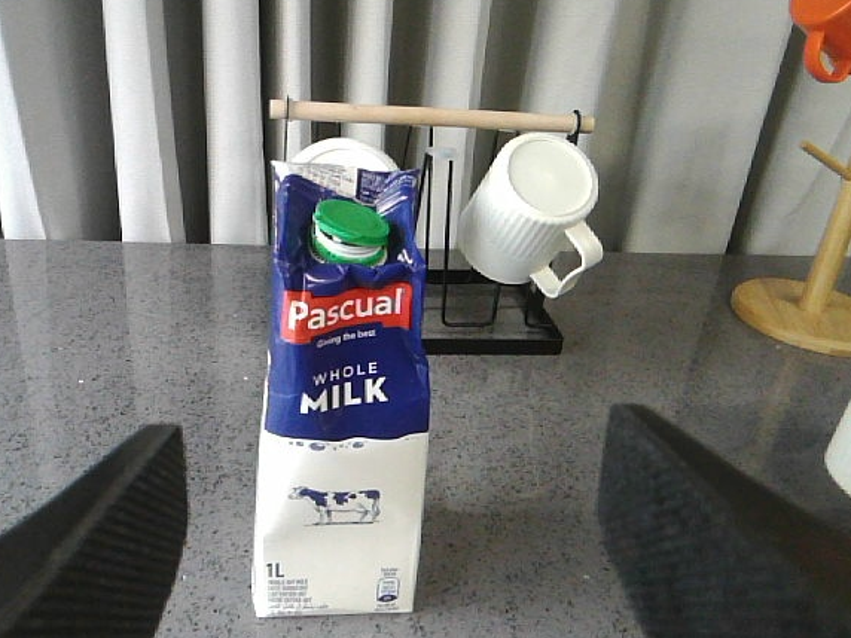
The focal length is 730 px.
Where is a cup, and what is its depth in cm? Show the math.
Location: (533, 200)
Edges: (503, 282), (582, 152)
Size in pixels = sqrt((582 - 503)^2 + (282 - 152)^2) = 152 px
Actual size ≈ 11.4 cm
Depth = focal length * actual size / size in pixels = 730 * 11.4 / 152 = 54.8 cm
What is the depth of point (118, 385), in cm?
49.7
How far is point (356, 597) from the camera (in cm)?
34.2
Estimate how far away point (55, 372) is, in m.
0.51
